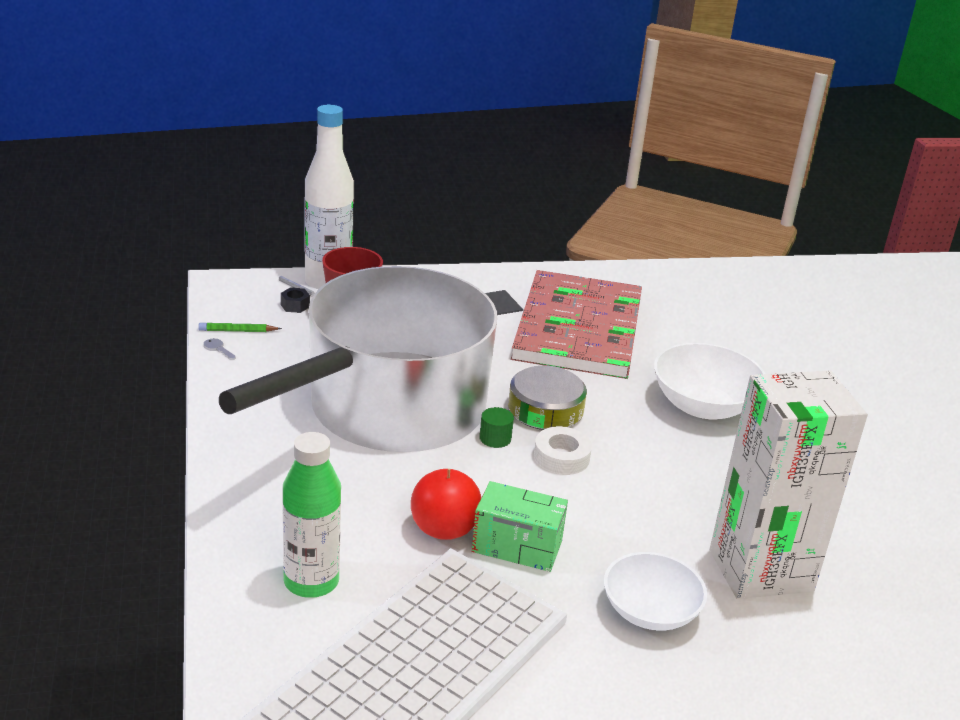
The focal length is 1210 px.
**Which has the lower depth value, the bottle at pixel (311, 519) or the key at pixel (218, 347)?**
Going with the bottle.

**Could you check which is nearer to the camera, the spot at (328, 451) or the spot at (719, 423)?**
It's the spot at (328, 451).

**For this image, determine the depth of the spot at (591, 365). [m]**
1.42 m.

